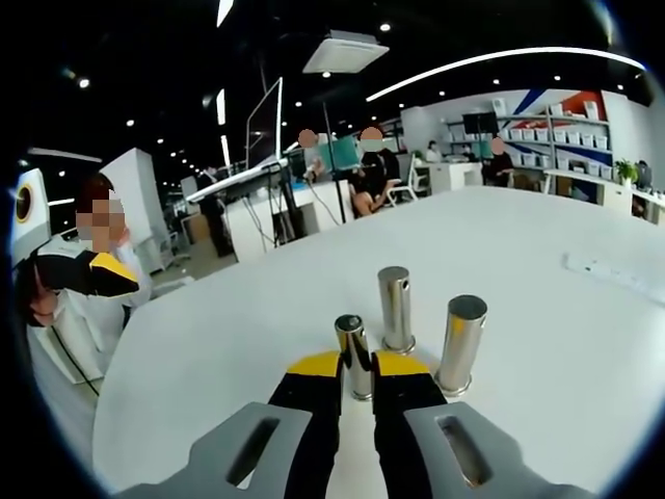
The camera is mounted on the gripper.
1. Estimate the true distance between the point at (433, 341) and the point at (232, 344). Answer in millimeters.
186
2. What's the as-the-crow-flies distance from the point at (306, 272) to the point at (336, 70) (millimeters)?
3806
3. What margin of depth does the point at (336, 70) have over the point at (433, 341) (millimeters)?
2494
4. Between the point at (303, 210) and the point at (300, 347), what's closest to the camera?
point at (300, 347)
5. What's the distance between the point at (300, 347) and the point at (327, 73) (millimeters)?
4089
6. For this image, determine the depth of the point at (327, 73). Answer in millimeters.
2789
